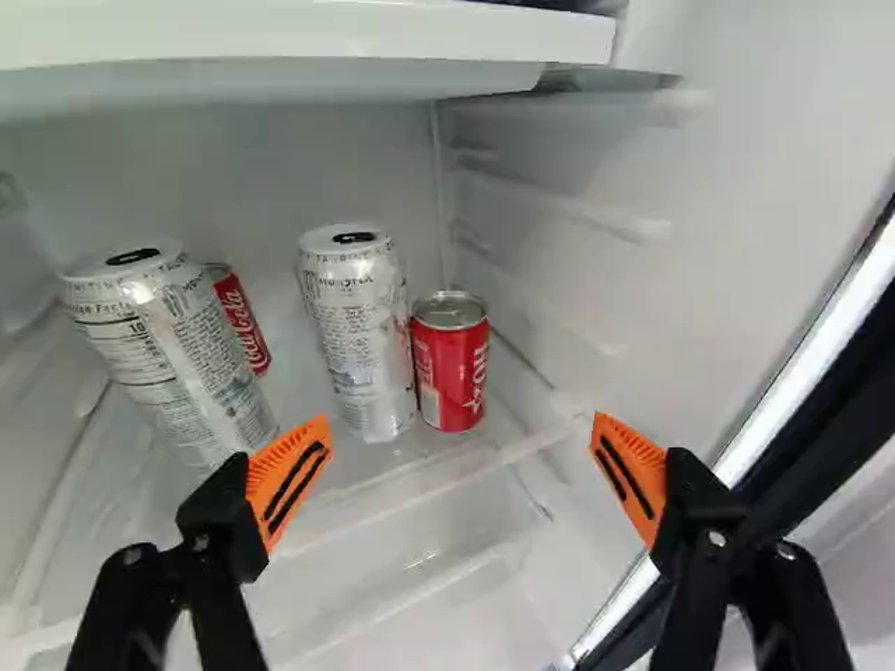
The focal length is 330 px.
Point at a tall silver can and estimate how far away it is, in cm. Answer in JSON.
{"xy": [350, 269], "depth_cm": 18.5}
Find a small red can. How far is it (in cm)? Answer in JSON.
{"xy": [228, 285], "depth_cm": 28.6}
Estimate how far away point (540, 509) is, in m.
0.384
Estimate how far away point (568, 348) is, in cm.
28.1
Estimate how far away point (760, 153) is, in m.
0.136
